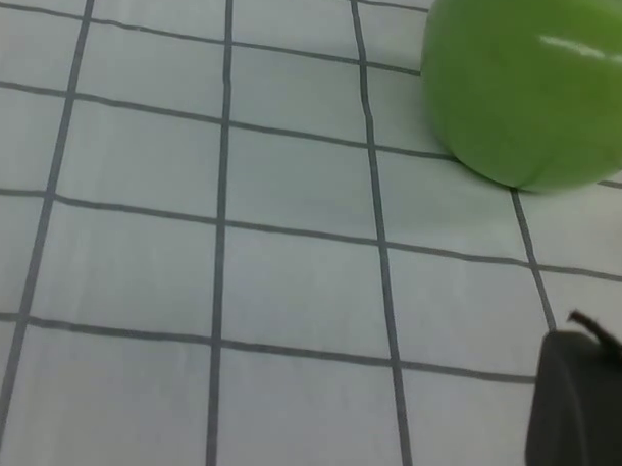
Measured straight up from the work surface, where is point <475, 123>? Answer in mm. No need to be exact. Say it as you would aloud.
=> twenty-six millimetres
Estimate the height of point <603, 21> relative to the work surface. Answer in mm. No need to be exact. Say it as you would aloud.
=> sixty-six millimetres
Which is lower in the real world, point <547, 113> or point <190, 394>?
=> point <190, 394>
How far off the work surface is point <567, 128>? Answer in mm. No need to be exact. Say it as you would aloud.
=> thirty-eight millimetres
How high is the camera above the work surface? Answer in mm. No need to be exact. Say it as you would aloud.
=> one hundred ninety-nine millimetres
